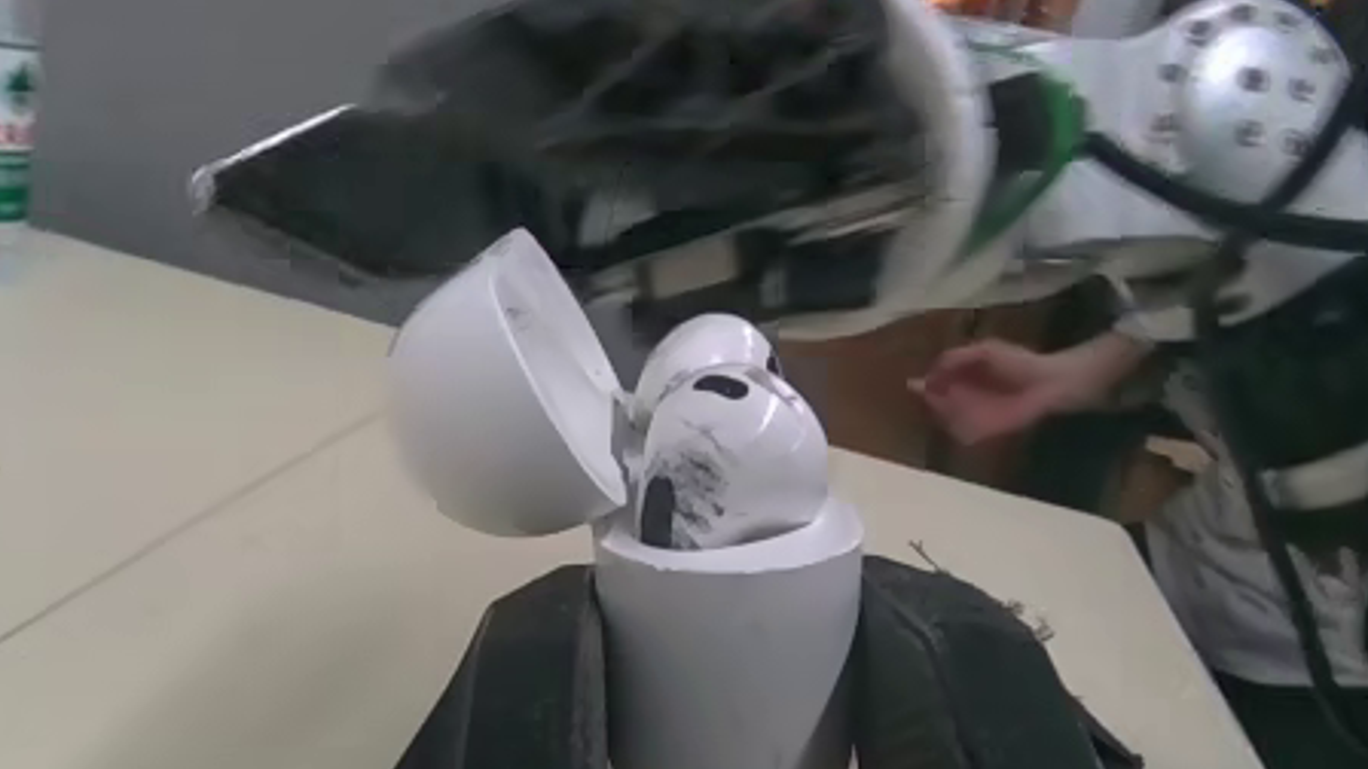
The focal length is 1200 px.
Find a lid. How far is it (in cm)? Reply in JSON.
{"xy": [496, 386], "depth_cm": 8.5}
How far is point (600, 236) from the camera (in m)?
0.19
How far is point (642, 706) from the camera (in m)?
0.09
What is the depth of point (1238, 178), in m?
0.26
